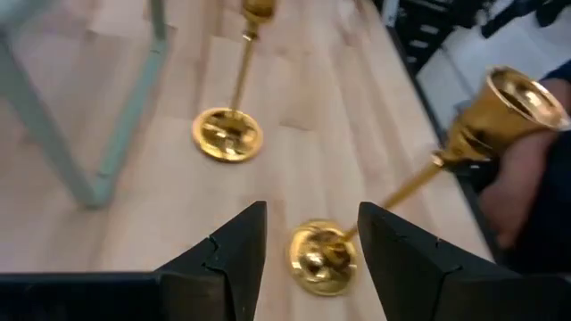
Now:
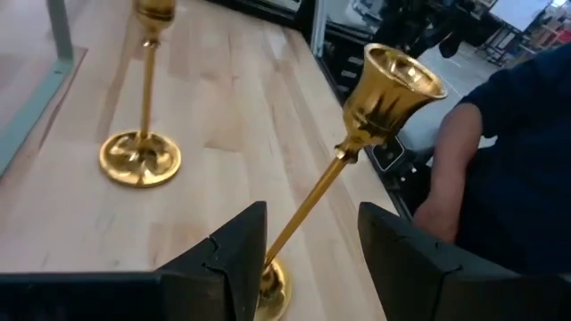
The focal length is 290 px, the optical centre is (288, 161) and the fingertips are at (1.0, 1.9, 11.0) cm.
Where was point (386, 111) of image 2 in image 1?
[495, 133]
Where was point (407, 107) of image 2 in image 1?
[517, 131]
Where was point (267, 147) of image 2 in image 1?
[338, 127]
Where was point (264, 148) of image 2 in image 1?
[336, 127]
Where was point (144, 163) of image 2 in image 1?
[231, 141]
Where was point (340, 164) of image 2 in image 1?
[435, 170]
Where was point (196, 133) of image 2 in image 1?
[273, 111]
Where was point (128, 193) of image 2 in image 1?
[218, 168]
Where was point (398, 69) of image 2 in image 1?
[517, 92]
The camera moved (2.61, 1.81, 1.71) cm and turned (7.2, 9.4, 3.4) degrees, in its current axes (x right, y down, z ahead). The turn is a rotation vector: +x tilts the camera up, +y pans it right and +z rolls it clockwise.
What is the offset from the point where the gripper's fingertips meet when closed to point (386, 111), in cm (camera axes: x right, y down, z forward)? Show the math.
Same point in image 1: (495, 133)
Lens distortion: small
With the camera's turn undone = (495, 133) rotated by (-7.2, -9.4, -3.4) degrees = (428, 161)
Shift in y = 161 - 111 = 50 px
Pixels from centre = 161 - 161 = 0 px
Depth = (focal length * move down - pixels from centre * move ahead) / shift = (290 * 1.81 - 0 * 1.71) / 50 = (524.9 - 0) / 50 = 524.9 / 50 = 10.5 cm
Right of the camera = (x - centre x) * depth / focal length = (386 - 288) * 10.5 / 290 = 3.5 cm
Down from the camera = (y - centre y) * depth / focal length = (111 - 161) * 10.5 / 290 = -1.8 cm
From the fingertips = (right, down, depth) - fingertips = (3.5, -1.8, 10.5) - (1.0, 1.9, 11.0) = (2.5, -3.7, -0.5) cm
Would closing now pinch that exact spot? no
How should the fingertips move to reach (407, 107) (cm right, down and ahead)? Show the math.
Same point in image 1: (517, 131)
Lens distortion: small
With the camera's turn undone = (517, 131) rotated by (-7.2, -9.4, -3.4) degrees = (446, 158)
Shift in y = 158 - 107 = 51 px
Pixels from centre = 158 - 161 = -3 px
Depth = (focal length * move down - pixels from centre * move ahead) / shift = (290 * 1.81 - (-3) * 1.71) / 51 = (524.9 - (-5.13)) / 51 = 530.03 / 51 = 10.4 cm
Right of the camera = (x - centre x) * depth / focal length = (407 - 288) * 10.4 / 290 = 4.3 cm
Down from the camera = (y - centre y) * depth / focal length = (107 - 161) * 10.4 / 290 = -1.9 cm
From the fingertips = (right, down, depth) - fingertips = (4.3, -1.9, 10.4) - (1.0, 1.9, 11.0) = (3.3, -3.8, -0.6) cm
Would closing now pinch that exact spot? no
